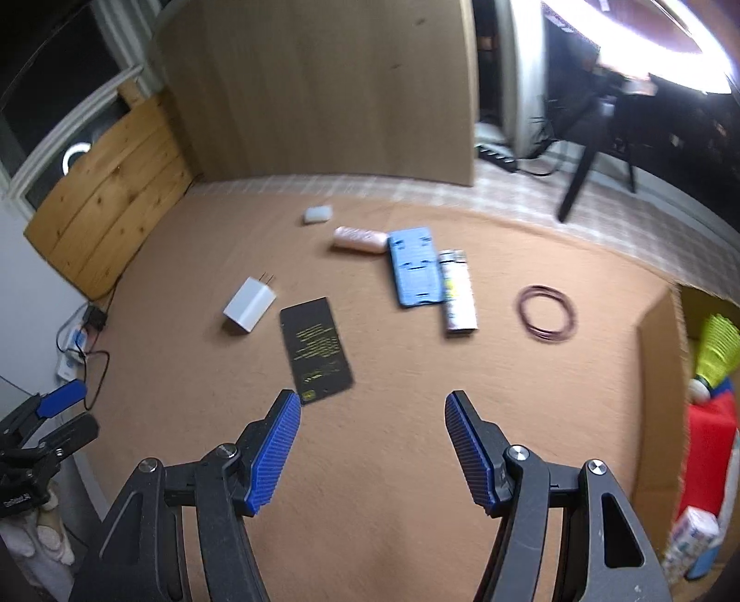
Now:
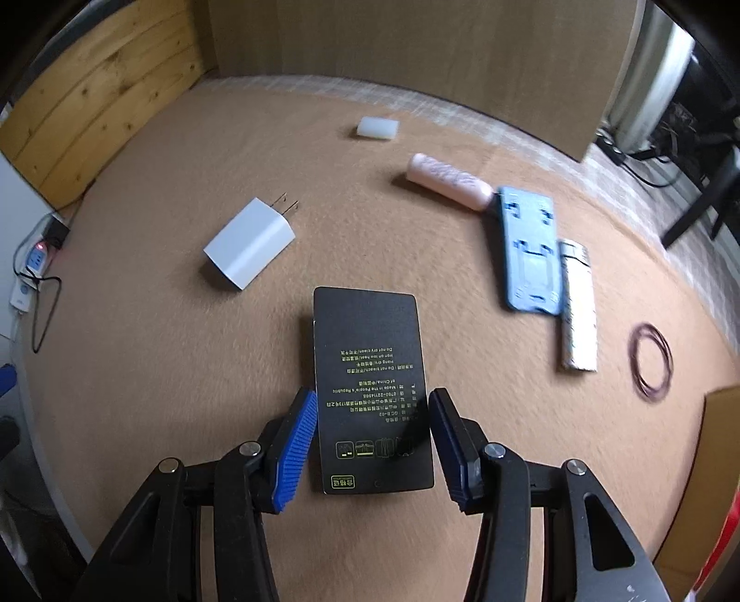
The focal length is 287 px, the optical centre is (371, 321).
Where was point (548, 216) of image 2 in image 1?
[427, 240]
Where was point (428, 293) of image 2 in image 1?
[354, 310]
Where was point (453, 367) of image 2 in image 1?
[371, 349]
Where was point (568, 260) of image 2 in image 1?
[445, 264]
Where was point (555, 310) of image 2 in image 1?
[438, 299]
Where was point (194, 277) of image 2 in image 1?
[219, 331]
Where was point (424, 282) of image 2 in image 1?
[351, 305]
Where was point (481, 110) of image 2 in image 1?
[392, 174]
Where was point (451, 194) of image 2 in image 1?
[362, 248]
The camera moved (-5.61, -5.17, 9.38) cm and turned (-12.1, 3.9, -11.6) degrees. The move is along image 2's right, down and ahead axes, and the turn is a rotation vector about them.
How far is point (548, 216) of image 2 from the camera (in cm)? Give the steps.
Same point in image 1: (427, 240)
Lens distortion: too large to triangulate
Depth by eye ≈ 14.4 cm
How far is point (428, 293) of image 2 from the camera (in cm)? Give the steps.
Same point in image 1: (354, 310)
Lens distortion: small
With the camera's turn undone = (354, 310) rotated by (12.1, -3.9, 11.6) degrees = (342, 243)
Shift in x = 342 − 428 = -86 px
Pixels from centre = 342 − 371 = -29 px
Depth = (focal length × move right − pixels from centre × move ahead) ÷ shift = (287 × (-5.61) − (-29) × 9.38) ÷ (-86) = (-1610.07 − (-272.02)) ÷ (-86) = -1338.05 ÷ (-86) = 15.6 cm
